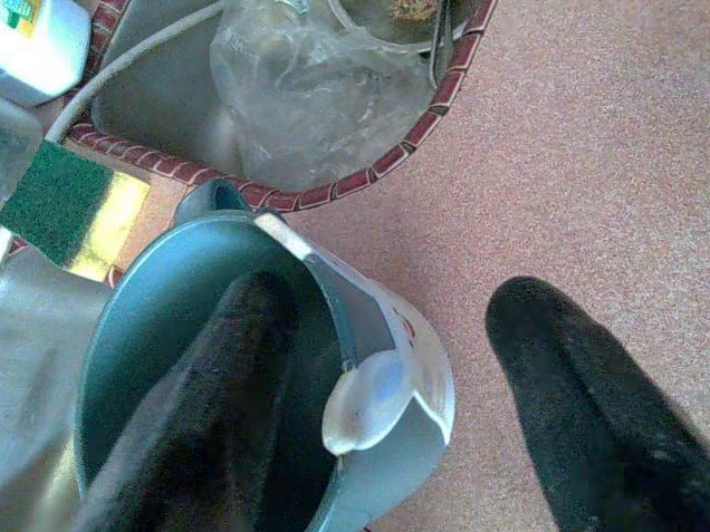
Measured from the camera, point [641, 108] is 15.7 centimetres away.
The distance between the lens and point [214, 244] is 12.9 centimetres.
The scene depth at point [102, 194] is 26.7 centimetres.
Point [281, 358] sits 8.3 centimetres from the camera.
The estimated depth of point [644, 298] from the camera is 14.4 centimetres.
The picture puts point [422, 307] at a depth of 17.8 centimetres.
